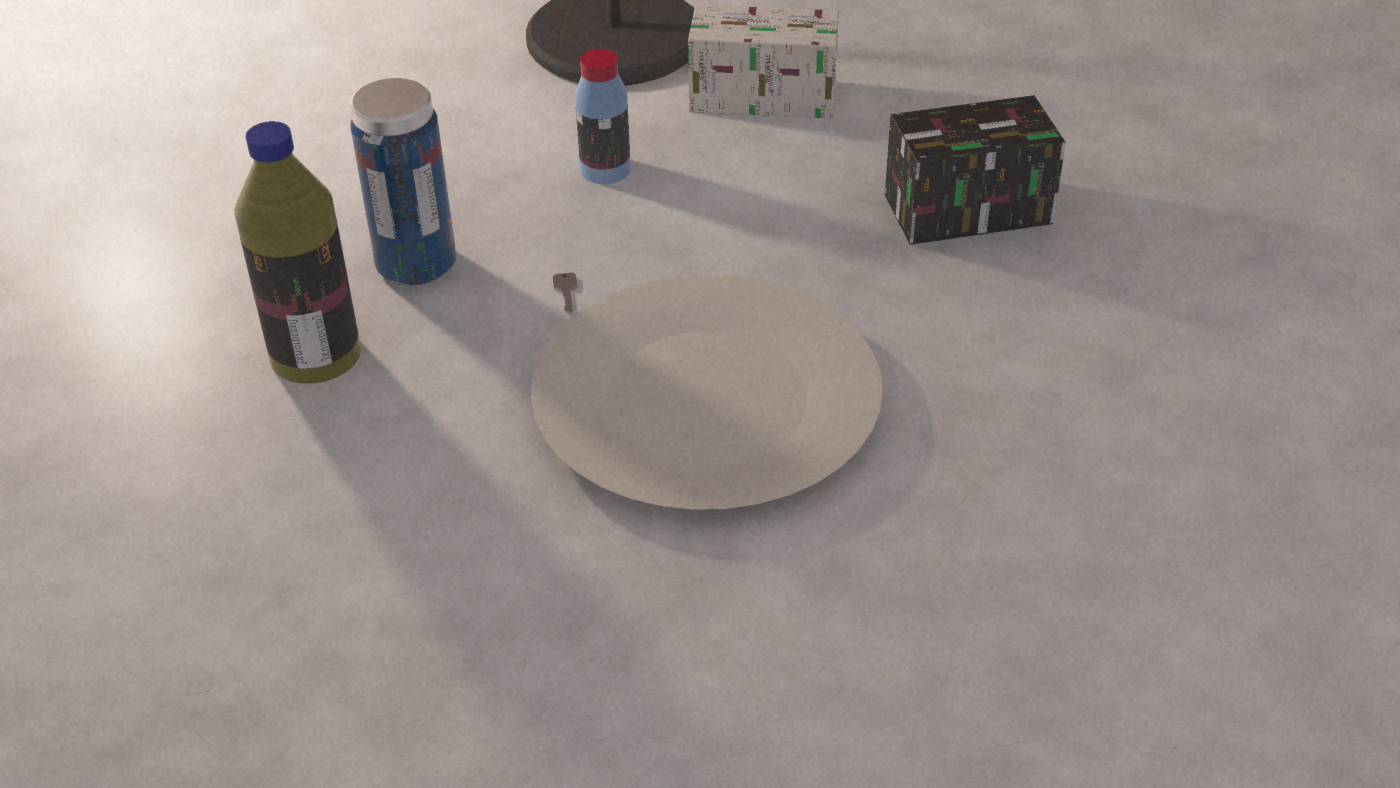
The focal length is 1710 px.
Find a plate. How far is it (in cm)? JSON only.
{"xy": [706, 391], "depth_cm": 123.6}
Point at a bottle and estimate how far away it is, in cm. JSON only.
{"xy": [295, 262], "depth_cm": 118.0}
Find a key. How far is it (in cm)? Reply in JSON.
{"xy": [565, 286], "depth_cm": 132.9}
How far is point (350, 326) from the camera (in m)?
1.25
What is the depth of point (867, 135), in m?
1.48
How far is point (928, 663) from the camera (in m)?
1.05
